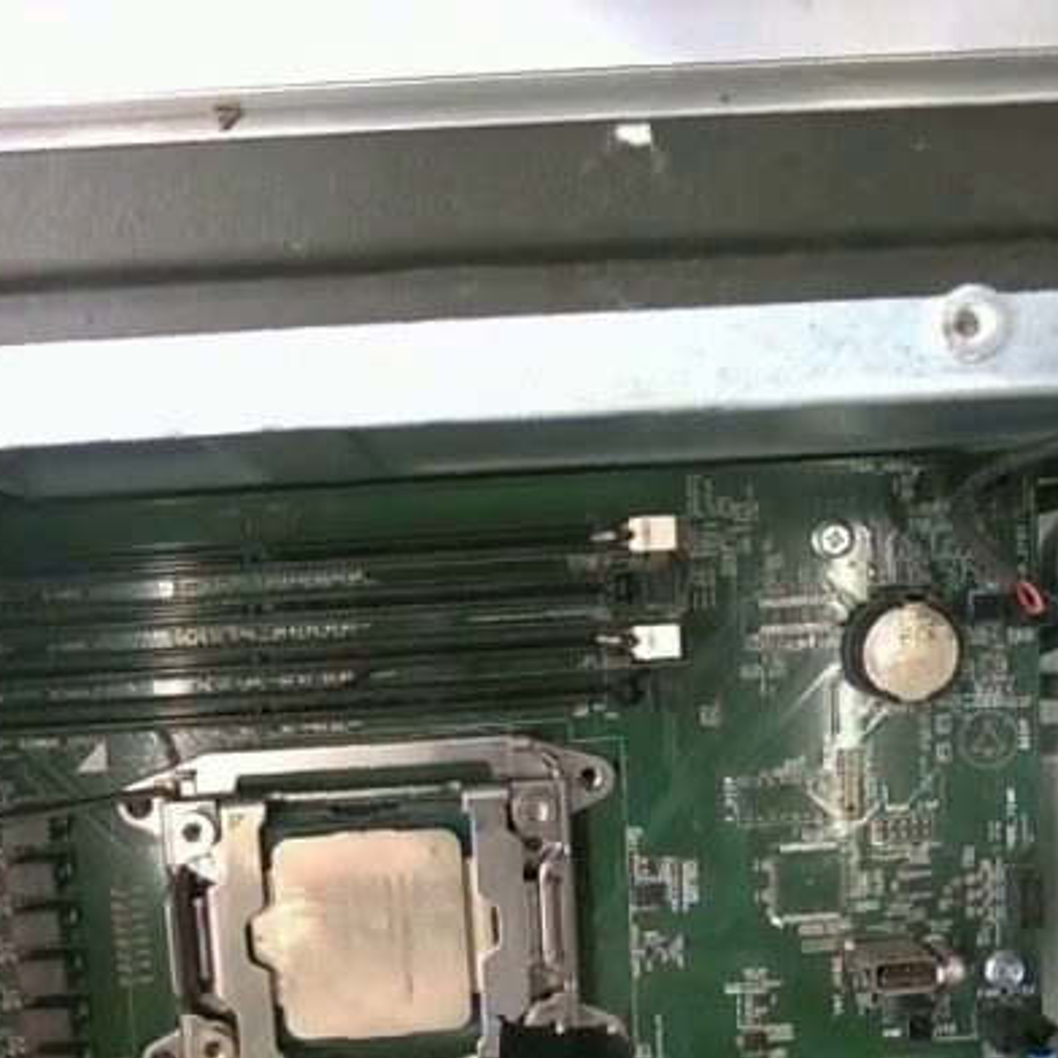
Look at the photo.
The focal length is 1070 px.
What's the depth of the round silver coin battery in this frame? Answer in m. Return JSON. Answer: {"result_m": 0.221}
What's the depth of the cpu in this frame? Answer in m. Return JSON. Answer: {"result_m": 0.221}
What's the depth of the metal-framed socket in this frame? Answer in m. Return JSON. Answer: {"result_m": 0.223}
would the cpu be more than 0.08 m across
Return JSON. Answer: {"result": false}
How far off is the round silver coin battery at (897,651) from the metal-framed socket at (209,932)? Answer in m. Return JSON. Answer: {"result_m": 0.155}
